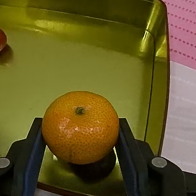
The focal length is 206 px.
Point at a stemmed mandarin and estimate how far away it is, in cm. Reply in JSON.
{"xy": [80, 126], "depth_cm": 9.5}
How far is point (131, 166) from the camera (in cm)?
7.8
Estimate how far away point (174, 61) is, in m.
0.199
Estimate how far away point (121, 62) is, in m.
0.198
